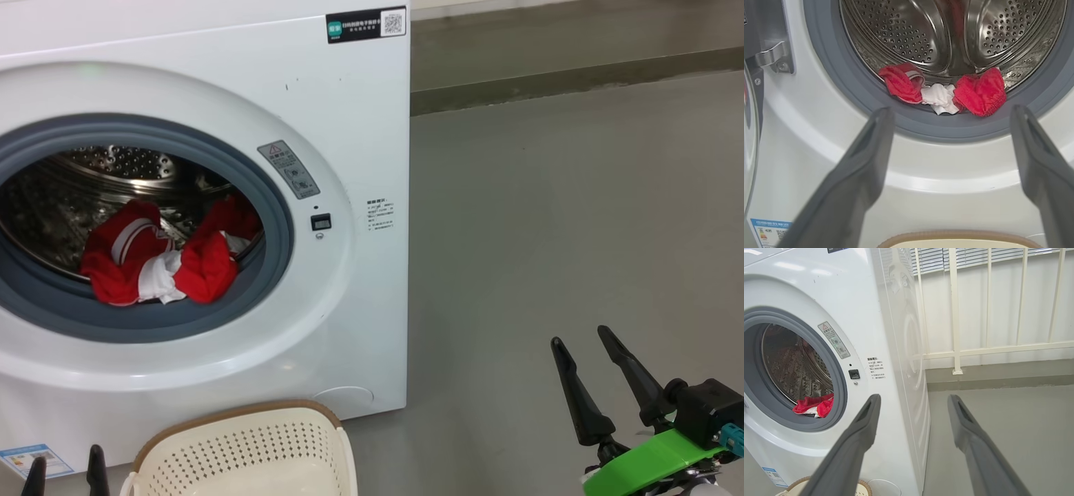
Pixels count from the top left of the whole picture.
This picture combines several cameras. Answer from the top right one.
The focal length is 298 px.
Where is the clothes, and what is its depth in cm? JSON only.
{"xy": [981, 92], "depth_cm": 44.3}
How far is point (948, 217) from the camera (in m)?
0.474
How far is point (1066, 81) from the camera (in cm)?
37.8
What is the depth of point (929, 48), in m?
0.739
